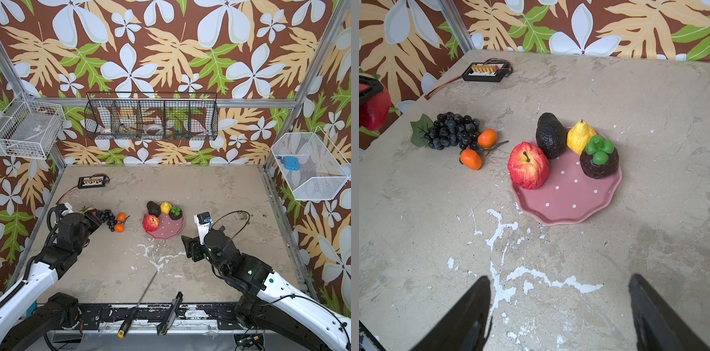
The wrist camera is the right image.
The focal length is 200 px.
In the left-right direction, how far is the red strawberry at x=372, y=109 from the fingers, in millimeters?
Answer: left: 265mm
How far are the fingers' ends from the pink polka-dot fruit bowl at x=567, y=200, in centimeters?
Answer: 23.9cm
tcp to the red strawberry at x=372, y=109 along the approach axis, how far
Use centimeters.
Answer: 23.6cm
